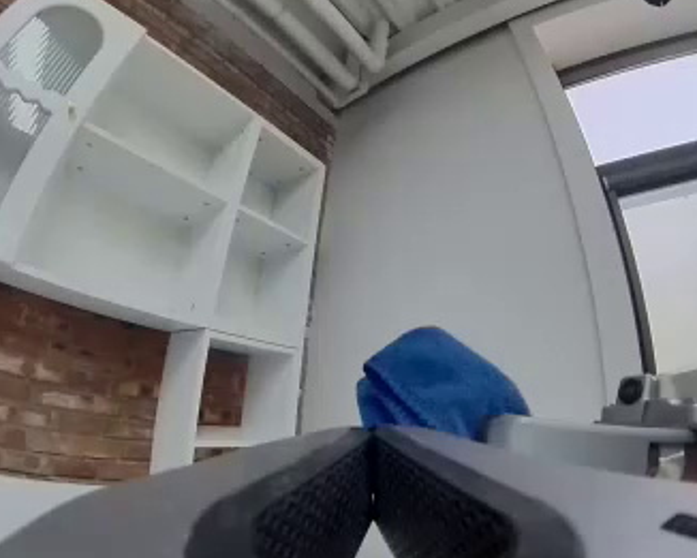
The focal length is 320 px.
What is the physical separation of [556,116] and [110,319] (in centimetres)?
157.2

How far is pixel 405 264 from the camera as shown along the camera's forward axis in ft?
3.939

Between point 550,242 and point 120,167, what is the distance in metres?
1.193

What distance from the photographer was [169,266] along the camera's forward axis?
0.897m

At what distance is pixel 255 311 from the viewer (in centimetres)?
108.4

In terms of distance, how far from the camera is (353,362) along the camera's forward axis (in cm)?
120.7

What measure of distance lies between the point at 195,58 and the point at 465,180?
4.012 feet

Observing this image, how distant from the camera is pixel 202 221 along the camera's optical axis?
2.923 feet

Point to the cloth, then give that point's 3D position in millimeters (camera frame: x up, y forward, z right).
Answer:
(437, 383), at (-49, 144, 41)

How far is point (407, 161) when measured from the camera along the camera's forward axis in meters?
1.362

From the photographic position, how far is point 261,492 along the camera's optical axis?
6.8 cm

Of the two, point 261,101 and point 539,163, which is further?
point 261,101

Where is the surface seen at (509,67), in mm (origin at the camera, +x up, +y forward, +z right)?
(930, 1156, 703)

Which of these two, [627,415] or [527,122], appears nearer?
[627,415]

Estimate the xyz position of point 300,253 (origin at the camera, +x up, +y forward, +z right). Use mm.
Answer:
(82, 1035, -156)

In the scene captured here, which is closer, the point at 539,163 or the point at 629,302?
the point at 629,302

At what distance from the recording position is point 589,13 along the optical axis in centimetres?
98.9

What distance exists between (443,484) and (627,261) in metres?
1.183
